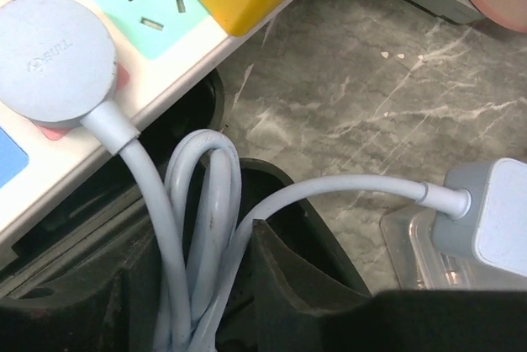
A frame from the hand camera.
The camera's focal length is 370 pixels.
When adding a border on one side to centre the plug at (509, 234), which side is left without a border, right or left? Left.
If the robot collected items in top-down order as shown in the photo, which of the pink round socket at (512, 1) or the plug would be collected earlier? The pink round socket.
For someone standing in front of the camera and facing it, is the pink round socket to their left or right? Left.
